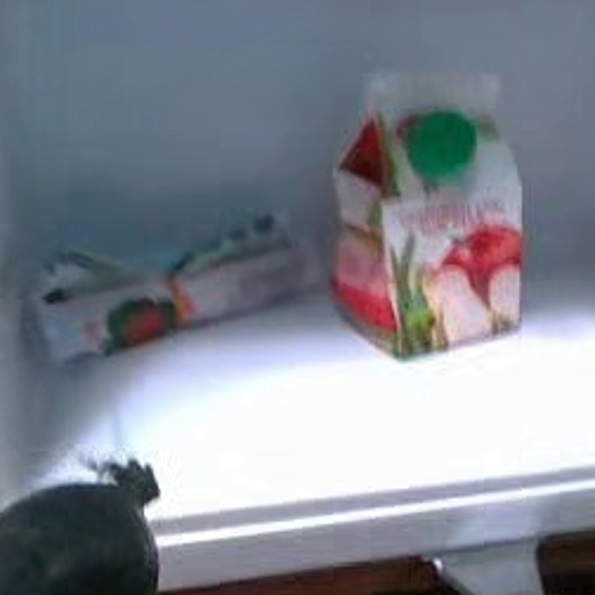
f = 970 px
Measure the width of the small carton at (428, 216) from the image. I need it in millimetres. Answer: 80 millimetres
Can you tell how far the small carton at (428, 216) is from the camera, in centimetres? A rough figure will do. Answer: 41 centimetres
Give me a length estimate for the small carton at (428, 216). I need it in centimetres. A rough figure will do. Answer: 12 centimetres
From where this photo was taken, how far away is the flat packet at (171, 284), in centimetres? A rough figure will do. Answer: 43 centimetres
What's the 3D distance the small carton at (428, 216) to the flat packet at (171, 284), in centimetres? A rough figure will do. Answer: 12 centimetres
